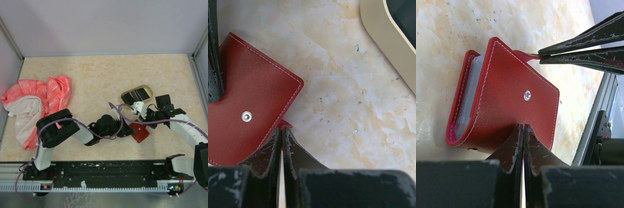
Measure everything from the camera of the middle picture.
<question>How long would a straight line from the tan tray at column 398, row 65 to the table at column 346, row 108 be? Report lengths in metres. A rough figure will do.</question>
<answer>0.06</answer>
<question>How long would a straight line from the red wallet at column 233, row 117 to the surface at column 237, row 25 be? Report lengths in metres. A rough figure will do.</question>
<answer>0.08</answer>
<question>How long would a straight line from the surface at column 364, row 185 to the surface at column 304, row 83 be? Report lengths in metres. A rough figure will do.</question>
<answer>0.15</answer>
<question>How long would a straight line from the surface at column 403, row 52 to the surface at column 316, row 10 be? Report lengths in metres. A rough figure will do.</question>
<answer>0.08</answer>
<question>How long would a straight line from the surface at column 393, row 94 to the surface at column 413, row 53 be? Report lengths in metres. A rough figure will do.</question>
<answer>0.06</answer>
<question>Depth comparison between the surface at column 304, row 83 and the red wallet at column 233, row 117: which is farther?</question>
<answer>surface at column 304, row 83</answer>
